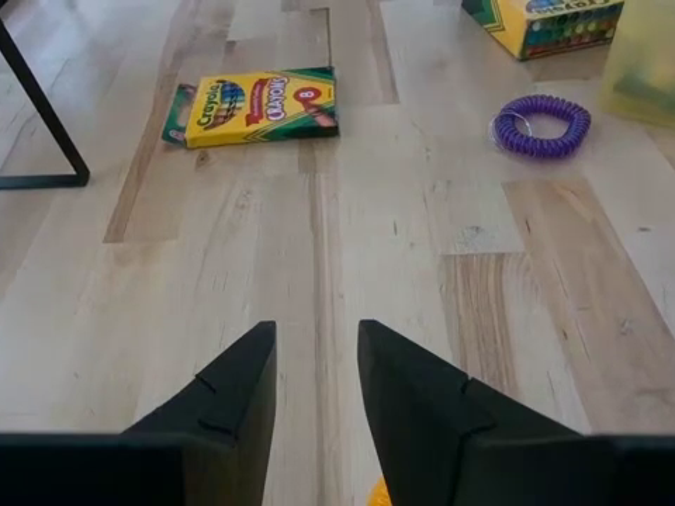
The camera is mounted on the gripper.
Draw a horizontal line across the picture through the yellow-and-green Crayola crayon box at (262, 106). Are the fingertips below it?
Yes.
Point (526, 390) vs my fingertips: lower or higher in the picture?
In the picture, point (526, 390) appears lower than the fingertips.
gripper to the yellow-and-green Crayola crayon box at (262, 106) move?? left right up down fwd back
It needs 2.2 cm to the left, 4.7 cm up and 21.9 cm forward.
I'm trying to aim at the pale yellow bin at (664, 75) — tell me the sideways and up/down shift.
18.7 cm to the right and 6.4 cm up to line up with the pale yellow bin.
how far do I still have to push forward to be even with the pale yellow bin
I'd say 15.3 cm.
